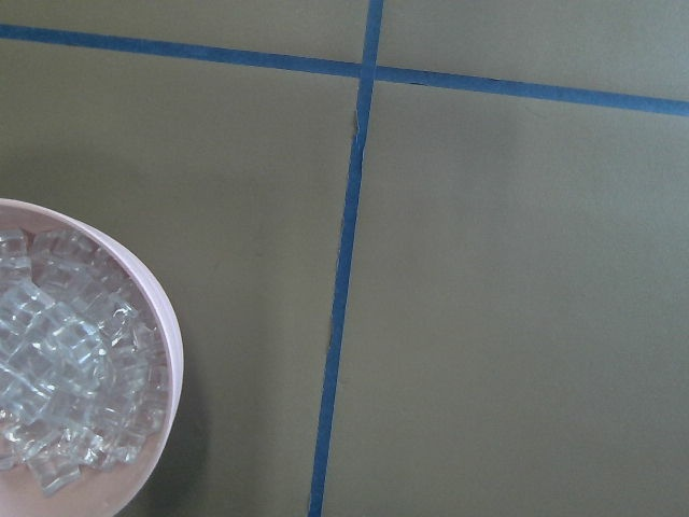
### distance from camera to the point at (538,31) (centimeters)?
around 35.1 cm

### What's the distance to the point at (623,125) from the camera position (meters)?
around 0.355 m

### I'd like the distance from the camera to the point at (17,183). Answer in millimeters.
around 363 mm

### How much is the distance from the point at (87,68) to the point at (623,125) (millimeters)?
around 387 mm

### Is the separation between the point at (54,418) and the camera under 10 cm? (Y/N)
N

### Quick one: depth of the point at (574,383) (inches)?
around 14.5 in

